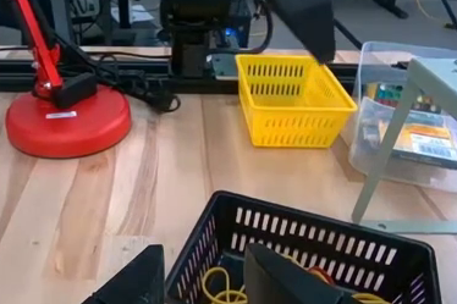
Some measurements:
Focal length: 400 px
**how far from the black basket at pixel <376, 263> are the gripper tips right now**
approximately 21.7 centimetres

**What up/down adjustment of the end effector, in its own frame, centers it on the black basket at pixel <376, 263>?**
down: 8.6 centimetres

